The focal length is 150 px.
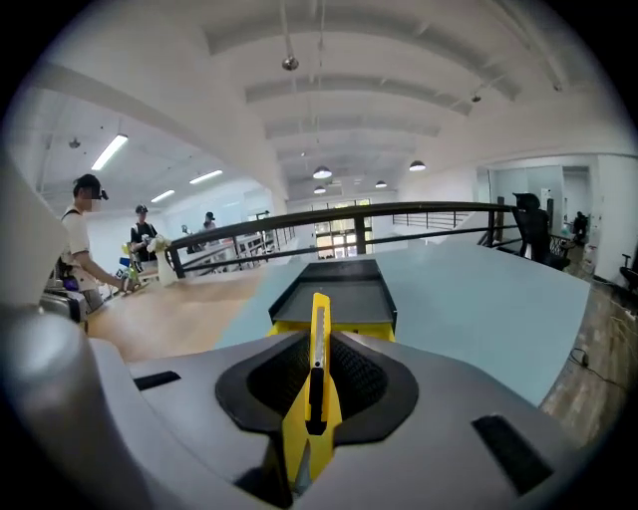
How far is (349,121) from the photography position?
312.6cm

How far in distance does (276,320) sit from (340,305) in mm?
110

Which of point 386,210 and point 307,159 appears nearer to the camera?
point 386,210

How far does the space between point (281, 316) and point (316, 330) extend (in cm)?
14.9

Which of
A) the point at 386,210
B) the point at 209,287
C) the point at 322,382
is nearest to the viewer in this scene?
the point at 322,382

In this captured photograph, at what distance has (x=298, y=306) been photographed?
26.6 centimetres

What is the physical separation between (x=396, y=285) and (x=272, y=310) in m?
0.35

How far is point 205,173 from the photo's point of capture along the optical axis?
11.802 feet

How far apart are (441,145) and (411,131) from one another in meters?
1.05

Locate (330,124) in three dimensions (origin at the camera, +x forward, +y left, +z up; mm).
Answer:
(3192, -278, 3492)

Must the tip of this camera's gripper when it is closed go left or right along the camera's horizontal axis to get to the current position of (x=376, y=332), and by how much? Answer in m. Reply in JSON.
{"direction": "right", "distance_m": 0.098}

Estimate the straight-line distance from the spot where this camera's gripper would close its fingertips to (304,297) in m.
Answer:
0.19

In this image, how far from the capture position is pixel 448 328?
8.40 inches

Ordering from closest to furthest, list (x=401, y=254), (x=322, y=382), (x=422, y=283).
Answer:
1. (x=322, y=382)
2. (x=422, y=283)
3. (x=401, y=254)

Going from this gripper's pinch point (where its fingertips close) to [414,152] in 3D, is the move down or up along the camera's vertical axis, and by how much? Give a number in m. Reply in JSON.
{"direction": "up", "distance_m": 3.923}

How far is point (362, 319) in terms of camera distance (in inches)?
8.21

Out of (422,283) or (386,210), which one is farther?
(386,210)

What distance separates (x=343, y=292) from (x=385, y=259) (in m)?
0.44

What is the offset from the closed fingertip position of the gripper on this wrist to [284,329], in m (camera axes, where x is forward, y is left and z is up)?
(0.140, 0.055, -0.074)

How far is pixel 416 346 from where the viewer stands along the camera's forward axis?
200mm

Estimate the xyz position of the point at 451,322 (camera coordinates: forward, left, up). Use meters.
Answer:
(0.224, -0.255, -0.127)

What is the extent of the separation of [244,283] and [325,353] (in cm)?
59.3

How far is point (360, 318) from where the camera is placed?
0.695 ft

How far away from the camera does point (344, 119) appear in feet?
10.01

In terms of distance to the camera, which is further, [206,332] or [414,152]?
[414,152]

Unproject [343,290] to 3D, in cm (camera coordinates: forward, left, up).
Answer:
(30.3, -4.8, -6.9)

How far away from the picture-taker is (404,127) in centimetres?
326.0
